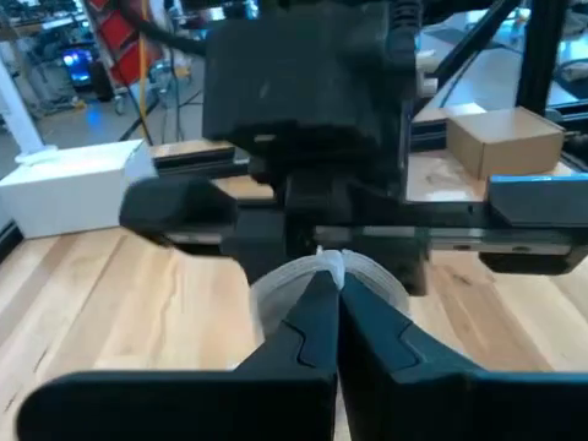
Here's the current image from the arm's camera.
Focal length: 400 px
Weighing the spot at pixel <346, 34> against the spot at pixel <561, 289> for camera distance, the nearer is the spot at pixel <346, 34>.
